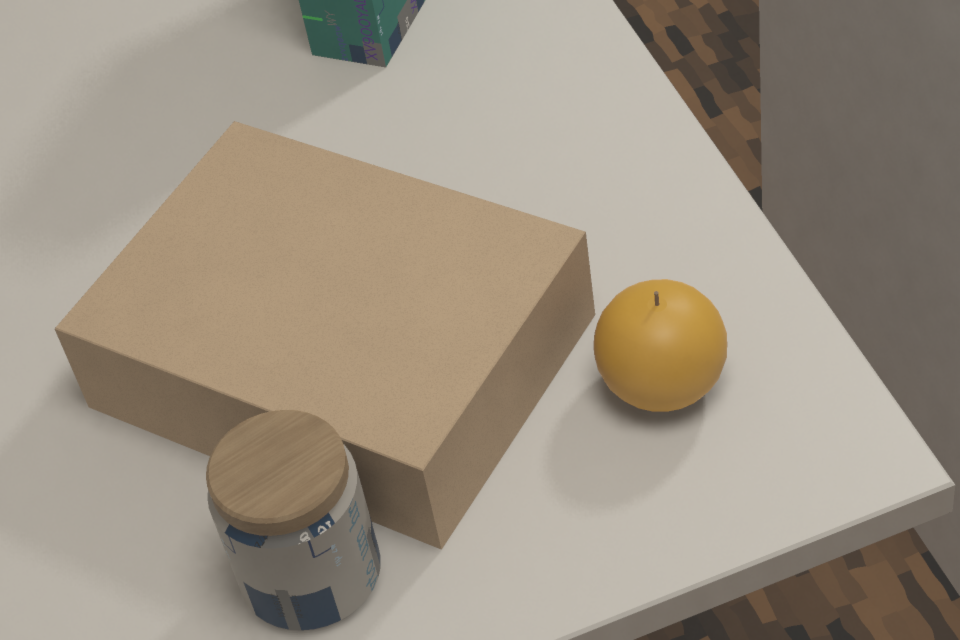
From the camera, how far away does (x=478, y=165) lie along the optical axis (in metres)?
1.311

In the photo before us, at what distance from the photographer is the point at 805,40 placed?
1.955 meters

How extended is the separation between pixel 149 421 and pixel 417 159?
0.904 ft

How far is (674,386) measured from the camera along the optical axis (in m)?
1.108

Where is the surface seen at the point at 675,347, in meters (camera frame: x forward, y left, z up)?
(1.100, -0.112, -0.016)

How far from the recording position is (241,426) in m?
1.045

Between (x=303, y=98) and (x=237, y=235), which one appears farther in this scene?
(x=303, y=98)

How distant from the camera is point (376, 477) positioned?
1.081m

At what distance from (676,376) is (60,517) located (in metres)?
0.378

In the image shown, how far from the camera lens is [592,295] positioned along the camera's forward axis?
3.915ft

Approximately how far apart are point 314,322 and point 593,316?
0.185m

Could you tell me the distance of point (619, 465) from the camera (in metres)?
1.130

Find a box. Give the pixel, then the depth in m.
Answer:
(337, 318), 1.128 m

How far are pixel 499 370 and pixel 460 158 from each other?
0.260 m

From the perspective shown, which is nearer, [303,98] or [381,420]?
[381,420]

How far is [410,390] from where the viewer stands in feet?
3.561

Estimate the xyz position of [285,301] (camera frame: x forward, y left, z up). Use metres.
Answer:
(1.142, 0.116, 0.011)

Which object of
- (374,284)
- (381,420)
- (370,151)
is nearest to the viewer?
(381,420)
